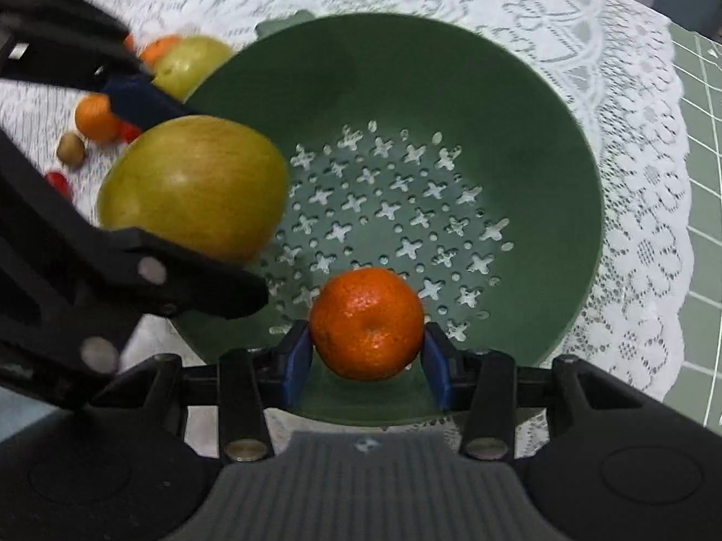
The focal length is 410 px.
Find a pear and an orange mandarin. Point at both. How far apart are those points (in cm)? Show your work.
Pear: pixel (194, 187), depth ~ 10.9 cm
Orange mandarin: pixel (367, 323), depth ~ 12.7 cm
Offset across the image ~ 6.4 cm
Depth offset = 12.7 - 10.9 = 1.8 cm
Straight-line distance = sqrt(offset across the image**2 + depth offset**2) = sqrt(6.4**2 + 1.8**2) = 6.6 cm
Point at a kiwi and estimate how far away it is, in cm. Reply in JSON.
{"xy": [71, 148], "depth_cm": 24.8}
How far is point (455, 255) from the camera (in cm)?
23.2
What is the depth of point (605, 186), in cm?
24.8
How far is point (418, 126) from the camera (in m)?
0.251
